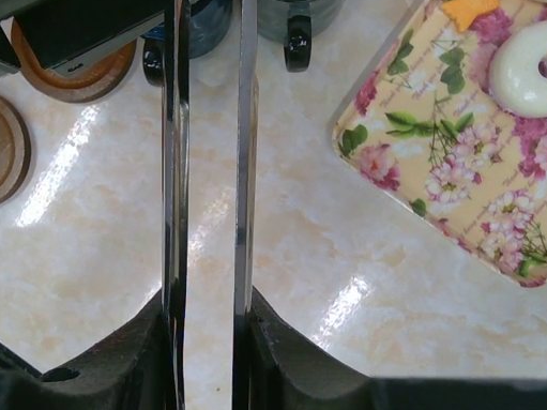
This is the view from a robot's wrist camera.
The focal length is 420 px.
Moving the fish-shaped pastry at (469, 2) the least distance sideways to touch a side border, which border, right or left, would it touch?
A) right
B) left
A
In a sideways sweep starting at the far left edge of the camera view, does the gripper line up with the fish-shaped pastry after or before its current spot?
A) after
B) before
A
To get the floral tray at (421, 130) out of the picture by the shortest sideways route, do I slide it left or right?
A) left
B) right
B
